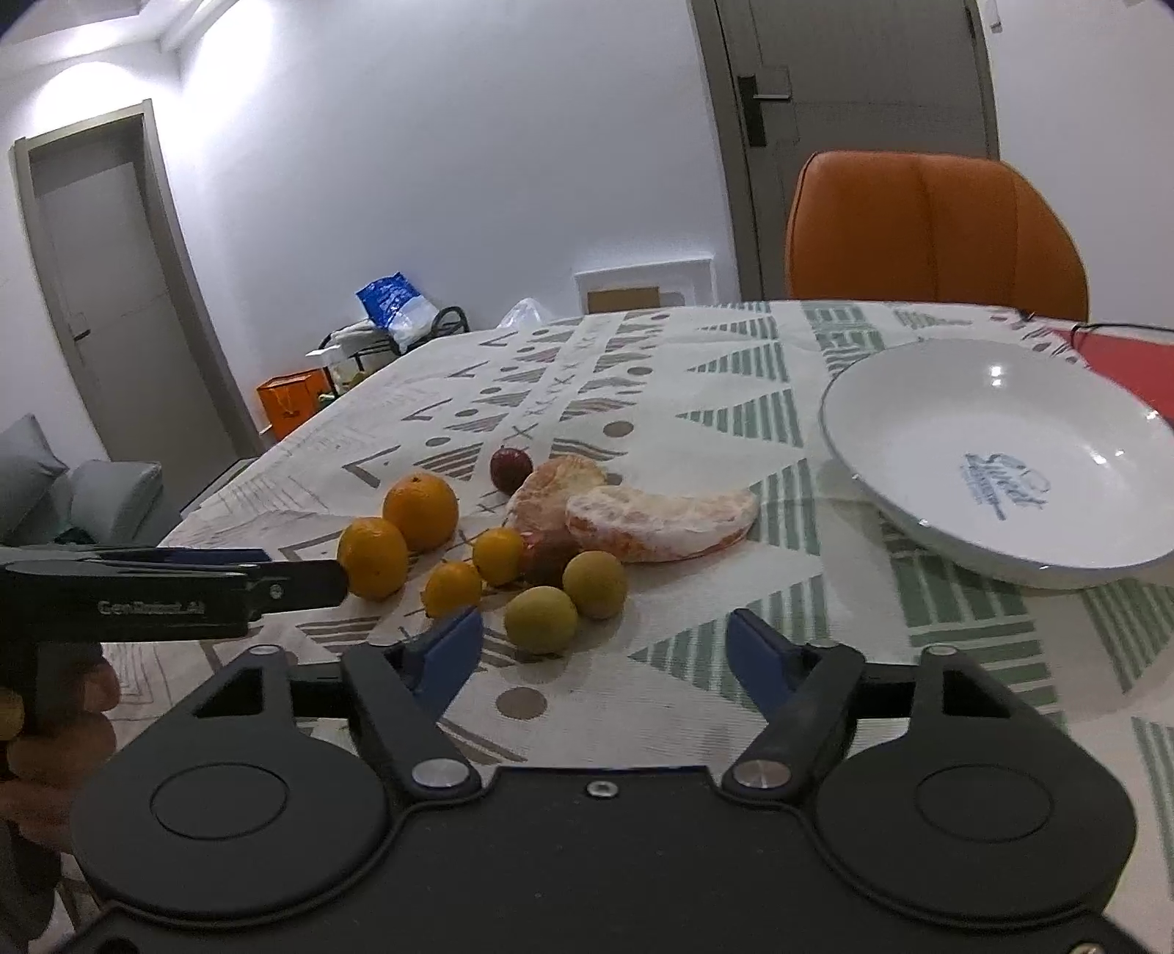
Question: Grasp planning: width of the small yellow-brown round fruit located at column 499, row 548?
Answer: 2.3 cm.

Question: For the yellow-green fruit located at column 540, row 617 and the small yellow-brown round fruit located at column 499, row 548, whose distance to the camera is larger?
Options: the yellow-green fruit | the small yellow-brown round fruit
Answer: the small yellow-brown round fruit

